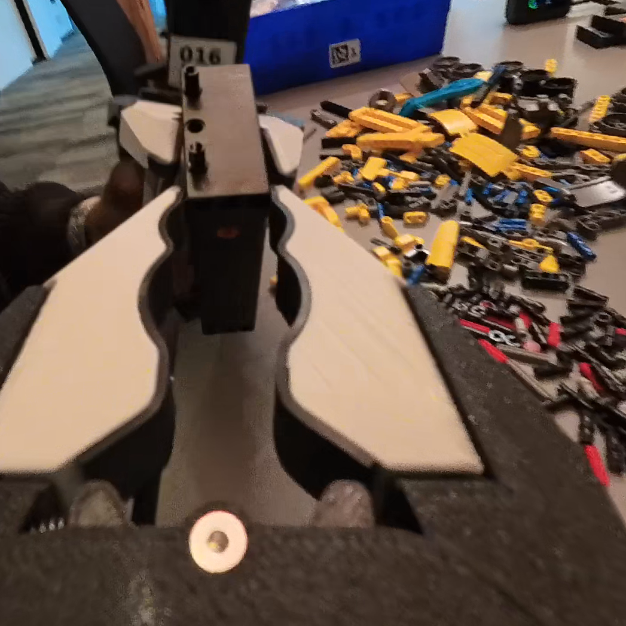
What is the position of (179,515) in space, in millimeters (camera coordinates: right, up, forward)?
(-62, -86, 221)

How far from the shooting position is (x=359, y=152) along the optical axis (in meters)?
0.429

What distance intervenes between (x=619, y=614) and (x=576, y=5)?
89.3cm

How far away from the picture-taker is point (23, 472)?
6.1 centimetres

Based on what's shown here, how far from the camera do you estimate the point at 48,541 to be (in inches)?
2.05

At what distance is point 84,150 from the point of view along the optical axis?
2452 millimetres

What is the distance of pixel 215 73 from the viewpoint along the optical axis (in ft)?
0.483

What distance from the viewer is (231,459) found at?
0.780 feet

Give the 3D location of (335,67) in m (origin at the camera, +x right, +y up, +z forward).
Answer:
(0.027, 0.332, 0.613)

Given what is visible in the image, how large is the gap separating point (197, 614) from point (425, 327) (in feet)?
0.191

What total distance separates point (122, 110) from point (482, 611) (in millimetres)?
189

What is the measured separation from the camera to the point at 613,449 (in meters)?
0.229

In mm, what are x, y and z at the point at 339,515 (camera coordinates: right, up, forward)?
(2, -23, 64)

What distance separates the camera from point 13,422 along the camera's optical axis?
0.216 ft

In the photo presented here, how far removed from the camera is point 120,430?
0.067m
